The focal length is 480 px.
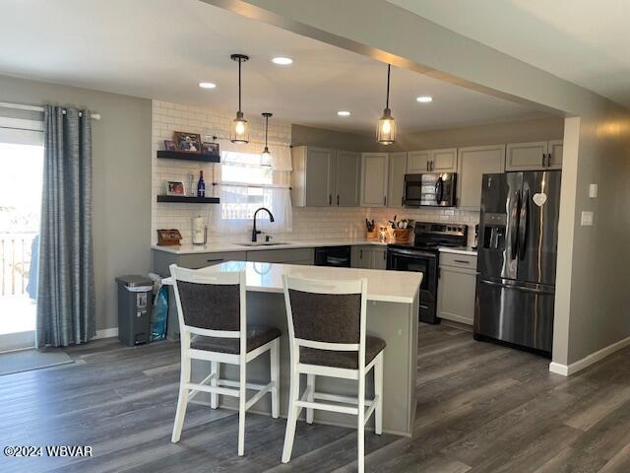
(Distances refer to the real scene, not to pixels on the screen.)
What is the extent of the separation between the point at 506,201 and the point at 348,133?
8.82ft

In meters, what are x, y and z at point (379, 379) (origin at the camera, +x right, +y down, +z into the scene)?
(0.38, 0.83, 2.82)

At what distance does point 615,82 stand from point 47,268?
4.97 meters

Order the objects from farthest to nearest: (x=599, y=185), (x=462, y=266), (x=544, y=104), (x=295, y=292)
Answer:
(x=462, y=266), (x=599, y=185), (x=544, y=104), (x=295, y=292)

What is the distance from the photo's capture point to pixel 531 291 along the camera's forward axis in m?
4.52

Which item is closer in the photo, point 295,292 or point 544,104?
point 295,292

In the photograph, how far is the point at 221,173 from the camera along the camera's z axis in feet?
18.2

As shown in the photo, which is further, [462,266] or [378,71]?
[462,266]

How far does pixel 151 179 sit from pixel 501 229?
141 inches

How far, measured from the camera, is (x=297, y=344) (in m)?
2.56

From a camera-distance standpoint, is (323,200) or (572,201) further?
(323,200)

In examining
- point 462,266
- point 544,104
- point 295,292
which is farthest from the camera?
point 462,266

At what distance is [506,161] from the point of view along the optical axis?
5.29 metres

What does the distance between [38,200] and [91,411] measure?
87.5 inches

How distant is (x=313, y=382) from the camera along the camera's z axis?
2910 mm

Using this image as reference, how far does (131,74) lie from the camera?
3.96 metres

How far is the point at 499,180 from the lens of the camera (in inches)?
188

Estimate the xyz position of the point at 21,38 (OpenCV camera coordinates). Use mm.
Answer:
(-1908, -1281, 3141)

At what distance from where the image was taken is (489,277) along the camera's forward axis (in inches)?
191

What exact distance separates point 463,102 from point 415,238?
89.7 inches

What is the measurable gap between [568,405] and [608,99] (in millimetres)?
2663

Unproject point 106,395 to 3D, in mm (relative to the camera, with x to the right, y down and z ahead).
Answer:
(-1464, 1118, 3402)

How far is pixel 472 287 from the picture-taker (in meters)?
5.27
